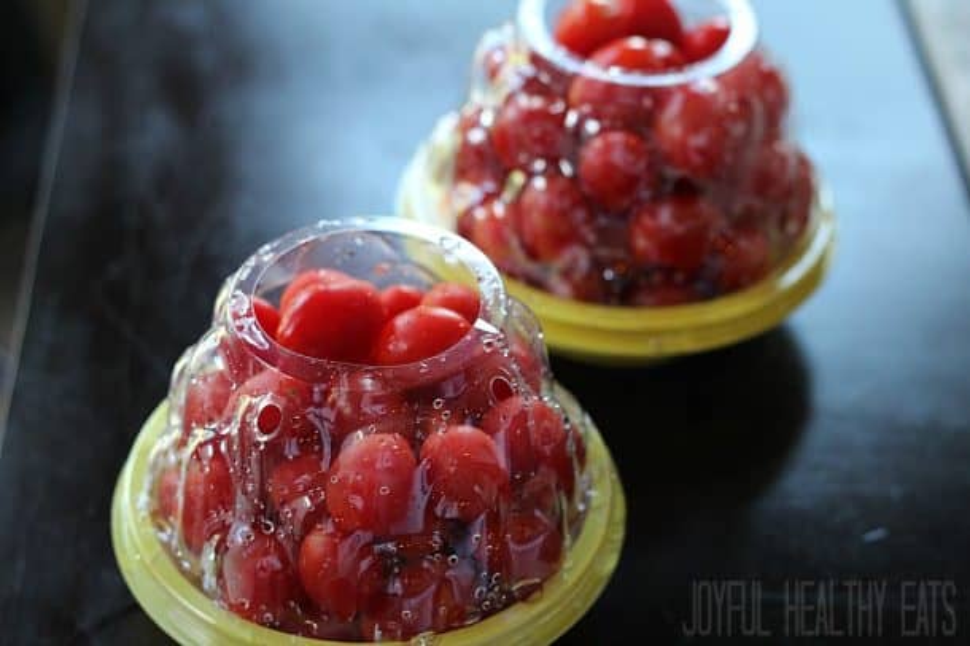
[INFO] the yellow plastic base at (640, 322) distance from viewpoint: 62.8 centimetres
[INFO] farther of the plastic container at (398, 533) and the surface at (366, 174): the surface at (366, 174)
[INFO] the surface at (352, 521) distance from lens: 52.2 centimetres
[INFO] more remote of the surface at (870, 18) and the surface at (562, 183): the surface at (870, 18)
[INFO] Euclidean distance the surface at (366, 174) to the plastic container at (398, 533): 21.8 centimetres
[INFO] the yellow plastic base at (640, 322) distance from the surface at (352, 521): 14.0 centimetres
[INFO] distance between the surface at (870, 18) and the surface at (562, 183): 22.1 centimetres
